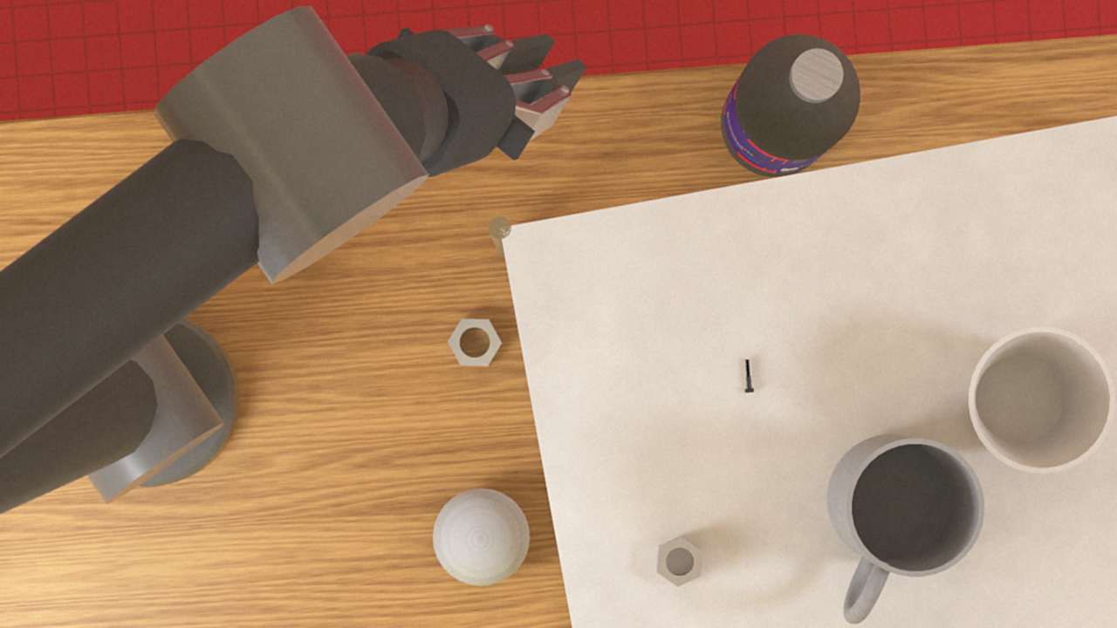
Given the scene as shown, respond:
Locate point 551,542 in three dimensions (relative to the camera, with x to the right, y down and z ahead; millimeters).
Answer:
(-5, 158, 1876)

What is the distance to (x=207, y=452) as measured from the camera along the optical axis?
1.842 meters

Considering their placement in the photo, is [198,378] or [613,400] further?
[198,378]

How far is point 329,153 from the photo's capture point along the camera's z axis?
1.256 metres

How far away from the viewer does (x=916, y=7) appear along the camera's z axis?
265.3 cm

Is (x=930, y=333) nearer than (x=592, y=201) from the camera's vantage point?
Yes

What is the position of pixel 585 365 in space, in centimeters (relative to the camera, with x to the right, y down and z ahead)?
(1.6, 3.1, 161.0)

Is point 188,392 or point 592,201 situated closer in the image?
point 188,392

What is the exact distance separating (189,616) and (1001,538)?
0.585 m

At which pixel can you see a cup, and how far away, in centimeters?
(1041, 399), 160.6 centimeters

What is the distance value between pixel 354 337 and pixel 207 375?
0.349 feet

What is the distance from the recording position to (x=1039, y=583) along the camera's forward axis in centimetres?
160.7

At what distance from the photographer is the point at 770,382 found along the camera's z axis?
161.0cm

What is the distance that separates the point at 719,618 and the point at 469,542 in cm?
25.7

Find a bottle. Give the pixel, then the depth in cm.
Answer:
(790, 105), 164.5 cm

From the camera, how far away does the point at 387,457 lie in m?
1.877

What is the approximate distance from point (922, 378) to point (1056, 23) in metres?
1.125

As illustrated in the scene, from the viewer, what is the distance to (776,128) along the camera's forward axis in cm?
167.4

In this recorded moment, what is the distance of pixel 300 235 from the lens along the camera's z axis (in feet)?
4.126
